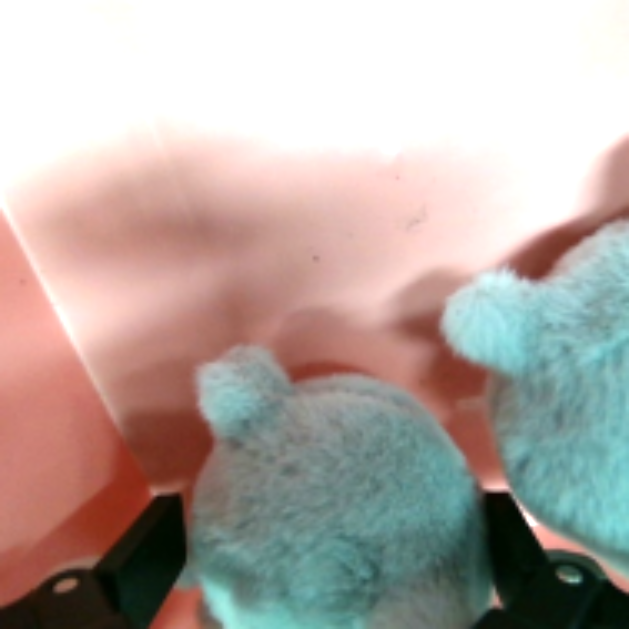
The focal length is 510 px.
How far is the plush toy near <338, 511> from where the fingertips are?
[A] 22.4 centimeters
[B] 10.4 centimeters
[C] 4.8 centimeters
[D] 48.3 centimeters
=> [C]
